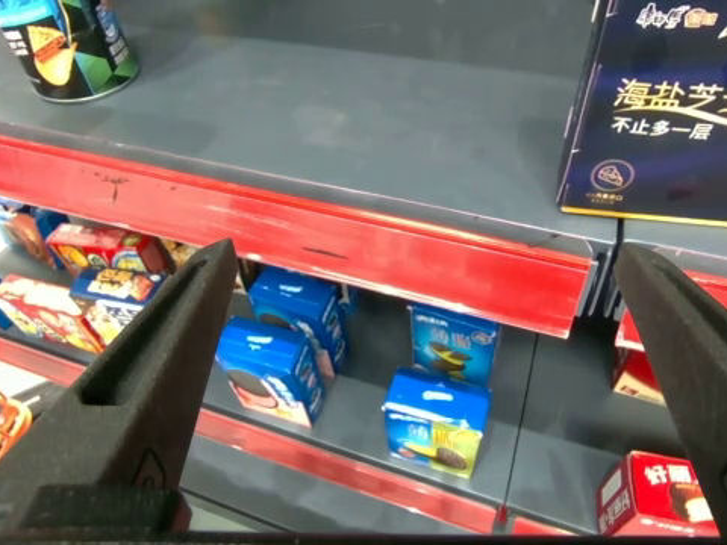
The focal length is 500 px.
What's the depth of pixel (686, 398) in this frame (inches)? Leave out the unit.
3.5

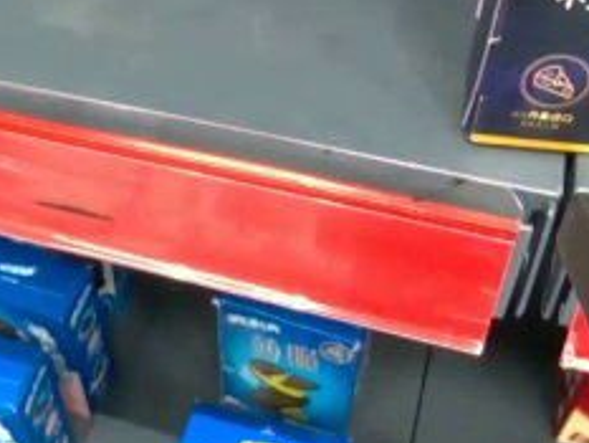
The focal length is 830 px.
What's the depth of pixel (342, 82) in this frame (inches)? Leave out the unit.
10.1

